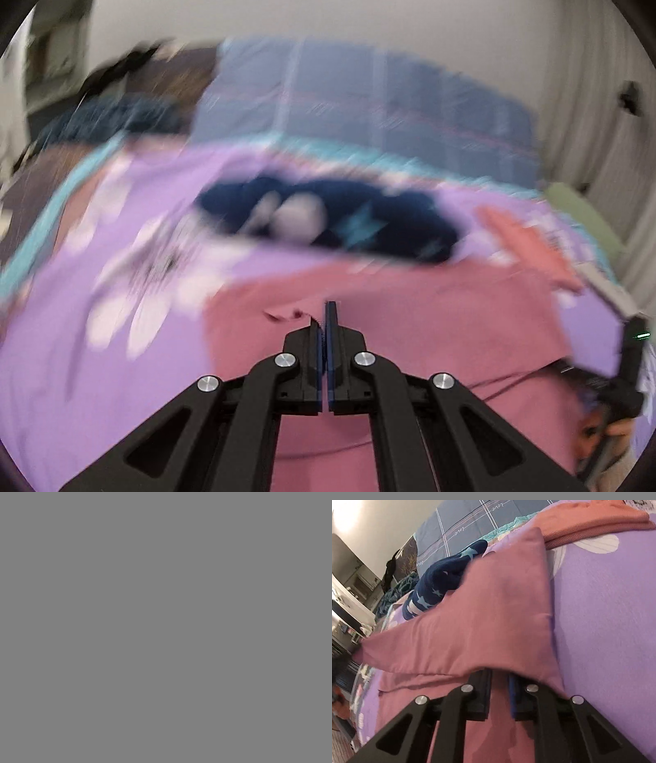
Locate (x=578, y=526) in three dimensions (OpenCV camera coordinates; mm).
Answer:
(95, -116, 116)

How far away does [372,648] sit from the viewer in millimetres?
230

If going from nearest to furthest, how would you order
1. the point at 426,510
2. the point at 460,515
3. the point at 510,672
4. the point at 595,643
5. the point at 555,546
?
the point at 595,643, the point at 510,672, the point at 555,546, the point at 460,515, the point at 426,510

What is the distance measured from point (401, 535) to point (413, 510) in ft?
0.932

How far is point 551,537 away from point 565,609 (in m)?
0.104

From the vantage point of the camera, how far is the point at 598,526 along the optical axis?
0.102 meters

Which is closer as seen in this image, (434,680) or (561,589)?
(561,589)

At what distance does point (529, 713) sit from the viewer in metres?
0.065

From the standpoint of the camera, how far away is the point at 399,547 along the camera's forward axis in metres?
1.053

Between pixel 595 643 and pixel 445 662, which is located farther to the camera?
pixel 445 662

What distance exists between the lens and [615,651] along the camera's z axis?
6.1 centimetres

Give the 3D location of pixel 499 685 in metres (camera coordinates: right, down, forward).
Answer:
(0.004, 0.038, 0.101)

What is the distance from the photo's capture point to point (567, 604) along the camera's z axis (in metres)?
0.097

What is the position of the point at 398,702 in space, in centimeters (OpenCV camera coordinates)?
(-16.3, 12.4, 19.3)

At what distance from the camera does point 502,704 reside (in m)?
0.092

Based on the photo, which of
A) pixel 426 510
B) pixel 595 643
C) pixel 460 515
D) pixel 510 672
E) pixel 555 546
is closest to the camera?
pixel 595 643

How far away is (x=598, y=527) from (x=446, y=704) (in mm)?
208

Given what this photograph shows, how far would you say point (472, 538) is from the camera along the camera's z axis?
2.154 ft

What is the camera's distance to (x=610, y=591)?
0.248ft

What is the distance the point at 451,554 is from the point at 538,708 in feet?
2.810

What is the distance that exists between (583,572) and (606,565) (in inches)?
0.89

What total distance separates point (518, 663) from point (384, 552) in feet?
5.900
